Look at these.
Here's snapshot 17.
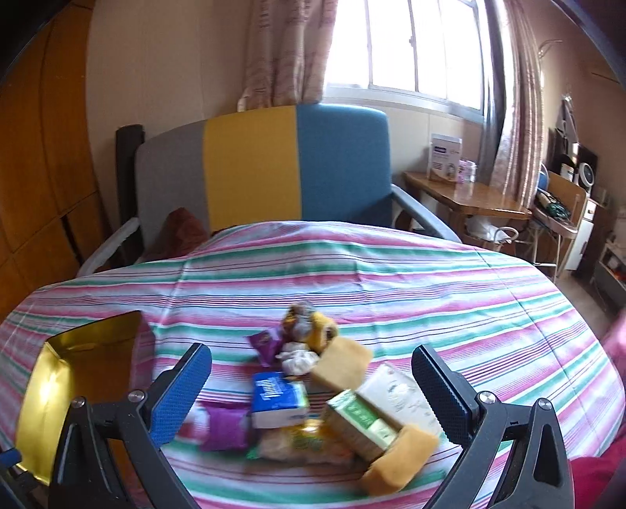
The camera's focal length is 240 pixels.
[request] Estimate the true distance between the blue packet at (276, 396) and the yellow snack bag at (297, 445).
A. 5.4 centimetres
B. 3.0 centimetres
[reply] A. 5.4 centimetres
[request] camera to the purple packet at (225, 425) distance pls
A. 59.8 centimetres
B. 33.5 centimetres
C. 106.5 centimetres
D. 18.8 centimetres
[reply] D. 18.8 centimetres
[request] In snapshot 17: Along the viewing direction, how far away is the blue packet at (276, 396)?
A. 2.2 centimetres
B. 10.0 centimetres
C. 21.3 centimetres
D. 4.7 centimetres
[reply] C. 21.3 centimetres
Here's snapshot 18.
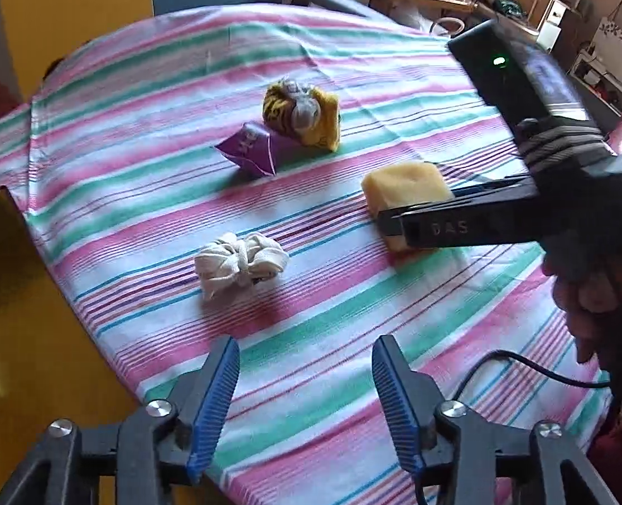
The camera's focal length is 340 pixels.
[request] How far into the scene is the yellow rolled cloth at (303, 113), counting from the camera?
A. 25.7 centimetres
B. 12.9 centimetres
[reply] A. 25.7 centimetres
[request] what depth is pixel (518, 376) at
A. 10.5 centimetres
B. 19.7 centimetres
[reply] B. 19.7 centimetres
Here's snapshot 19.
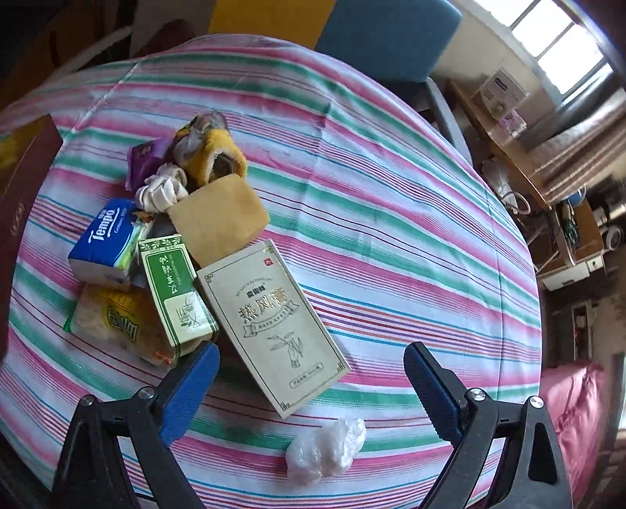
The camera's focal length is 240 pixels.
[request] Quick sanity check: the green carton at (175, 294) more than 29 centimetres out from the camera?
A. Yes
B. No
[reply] B. No
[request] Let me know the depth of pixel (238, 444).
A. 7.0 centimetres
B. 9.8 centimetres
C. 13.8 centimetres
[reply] C. 13.8 centimetres
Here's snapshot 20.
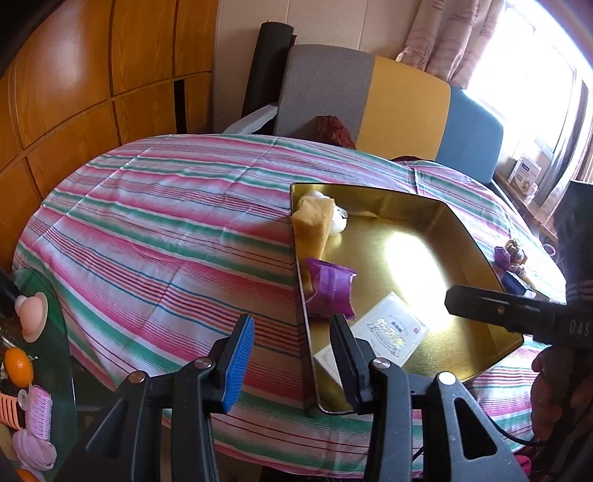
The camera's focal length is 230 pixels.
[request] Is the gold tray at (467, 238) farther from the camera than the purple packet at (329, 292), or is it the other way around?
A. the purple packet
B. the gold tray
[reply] B. the gold tray
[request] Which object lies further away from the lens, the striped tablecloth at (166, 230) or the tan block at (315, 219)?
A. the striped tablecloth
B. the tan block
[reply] A. the striped tablecloth
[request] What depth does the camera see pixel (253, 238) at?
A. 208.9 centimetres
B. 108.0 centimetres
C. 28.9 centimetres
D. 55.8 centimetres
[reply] C. 28.9 centimetres
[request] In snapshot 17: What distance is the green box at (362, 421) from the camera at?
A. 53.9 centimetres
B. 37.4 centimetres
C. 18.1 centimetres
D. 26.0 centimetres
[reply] C. 18.1 centimetres
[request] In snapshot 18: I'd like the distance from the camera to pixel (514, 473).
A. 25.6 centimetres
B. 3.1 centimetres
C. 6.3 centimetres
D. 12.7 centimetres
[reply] C. 6.3 centimetres
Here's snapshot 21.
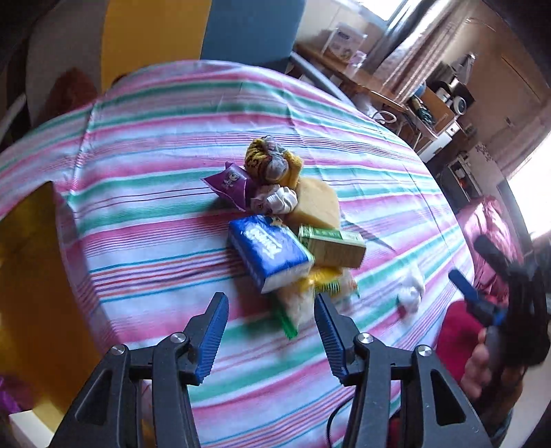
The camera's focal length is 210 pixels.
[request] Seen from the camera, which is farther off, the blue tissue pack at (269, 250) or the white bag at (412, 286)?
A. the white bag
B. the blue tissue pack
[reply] A. the white bag
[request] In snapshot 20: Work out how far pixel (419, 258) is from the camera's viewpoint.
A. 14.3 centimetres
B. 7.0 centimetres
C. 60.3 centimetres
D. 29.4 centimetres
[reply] D. 29.4 centimetres
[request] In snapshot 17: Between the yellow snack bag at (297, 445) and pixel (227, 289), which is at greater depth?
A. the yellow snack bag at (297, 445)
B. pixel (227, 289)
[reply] B. pixel (227, 289)
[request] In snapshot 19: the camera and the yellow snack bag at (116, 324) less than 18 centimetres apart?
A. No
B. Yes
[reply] B. Yes
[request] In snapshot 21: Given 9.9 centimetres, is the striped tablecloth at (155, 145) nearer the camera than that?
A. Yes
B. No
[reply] B. No
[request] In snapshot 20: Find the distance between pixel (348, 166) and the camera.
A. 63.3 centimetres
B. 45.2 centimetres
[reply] B. 45.2 centimetres
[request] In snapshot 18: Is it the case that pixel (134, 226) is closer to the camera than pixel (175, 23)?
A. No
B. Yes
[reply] B. Yes
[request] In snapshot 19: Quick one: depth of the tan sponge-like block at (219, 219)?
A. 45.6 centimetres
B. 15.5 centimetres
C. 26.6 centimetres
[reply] B. 15.5 centimetres
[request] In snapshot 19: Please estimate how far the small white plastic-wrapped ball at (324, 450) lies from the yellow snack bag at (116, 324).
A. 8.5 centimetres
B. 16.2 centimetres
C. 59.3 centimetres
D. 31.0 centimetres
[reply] B. 16.2 centimetres
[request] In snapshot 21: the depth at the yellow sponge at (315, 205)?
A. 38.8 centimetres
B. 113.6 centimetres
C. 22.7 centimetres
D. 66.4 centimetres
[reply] C. 22.7 centimetres
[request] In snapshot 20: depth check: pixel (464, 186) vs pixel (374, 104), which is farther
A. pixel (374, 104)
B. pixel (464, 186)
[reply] A. pixel (374, 104)
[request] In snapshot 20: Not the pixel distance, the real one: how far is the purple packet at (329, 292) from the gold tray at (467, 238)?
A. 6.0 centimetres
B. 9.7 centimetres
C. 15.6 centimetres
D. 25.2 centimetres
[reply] D. 25.2 centimetres
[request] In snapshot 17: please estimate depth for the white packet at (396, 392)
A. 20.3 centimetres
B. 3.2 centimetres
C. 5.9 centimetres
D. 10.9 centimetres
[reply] A. 20.3 centimetres
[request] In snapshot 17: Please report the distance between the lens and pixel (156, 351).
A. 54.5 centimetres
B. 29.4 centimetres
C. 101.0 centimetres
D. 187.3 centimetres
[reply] B. 29.4 centimetres
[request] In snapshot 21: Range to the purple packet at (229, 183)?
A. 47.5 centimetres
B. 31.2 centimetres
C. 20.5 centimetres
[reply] C. 20.5 centimetres
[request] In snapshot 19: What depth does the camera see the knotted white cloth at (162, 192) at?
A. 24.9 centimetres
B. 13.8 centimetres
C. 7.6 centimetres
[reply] B. 13.8 centimetres
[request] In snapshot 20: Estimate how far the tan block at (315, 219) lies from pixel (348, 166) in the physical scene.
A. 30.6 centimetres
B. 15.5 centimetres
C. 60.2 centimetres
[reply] A. 30.6 centimetres
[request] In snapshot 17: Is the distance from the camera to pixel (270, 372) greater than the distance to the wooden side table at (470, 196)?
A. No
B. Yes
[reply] A. No
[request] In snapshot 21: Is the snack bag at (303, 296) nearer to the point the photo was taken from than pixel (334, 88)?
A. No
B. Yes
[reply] B. Yes
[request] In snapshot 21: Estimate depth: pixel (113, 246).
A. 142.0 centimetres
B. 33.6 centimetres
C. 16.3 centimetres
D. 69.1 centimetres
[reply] C. 16.3 centimetres
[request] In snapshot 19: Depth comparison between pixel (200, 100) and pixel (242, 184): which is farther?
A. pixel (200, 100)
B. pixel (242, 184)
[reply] A. pixel (200, 100)
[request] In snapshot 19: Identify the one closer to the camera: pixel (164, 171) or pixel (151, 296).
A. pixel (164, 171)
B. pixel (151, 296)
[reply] B. pixel (151, 296)
